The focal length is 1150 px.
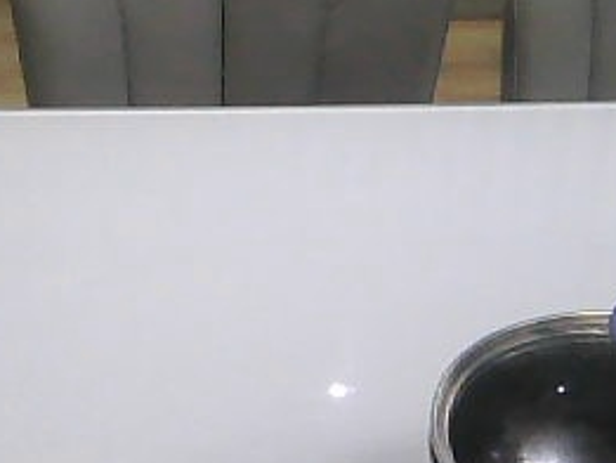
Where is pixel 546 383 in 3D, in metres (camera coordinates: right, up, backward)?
(0.092, -0.059, -0.447)

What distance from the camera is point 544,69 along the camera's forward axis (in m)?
1.267

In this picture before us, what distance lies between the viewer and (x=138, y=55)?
130.3 centimetres

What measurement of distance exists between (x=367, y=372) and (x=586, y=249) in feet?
0.658

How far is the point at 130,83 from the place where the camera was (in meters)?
1.306

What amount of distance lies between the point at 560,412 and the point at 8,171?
489 millimetres

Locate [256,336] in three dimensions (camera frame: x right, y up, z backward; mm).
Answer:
(-28, -57, -629)

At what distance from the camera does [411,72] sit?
4.178ft

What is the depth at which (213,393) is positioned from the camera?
22.92 inches

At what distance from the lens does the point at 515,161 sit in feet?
2.761

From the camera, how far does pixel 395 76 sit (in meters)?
1.284

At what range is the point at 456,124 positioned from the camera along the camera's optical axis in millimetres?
898

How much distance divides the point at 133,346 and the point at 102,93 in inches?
27.64

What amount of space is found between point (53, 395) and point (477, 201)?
335mm

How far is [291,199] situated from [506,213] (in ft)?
0.466

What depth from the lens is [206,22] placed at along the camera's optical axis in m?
1.326

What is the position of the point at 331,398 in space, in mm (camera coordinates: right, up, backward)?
(12, -84, -581)

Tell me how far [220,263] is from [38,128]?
24.0cm
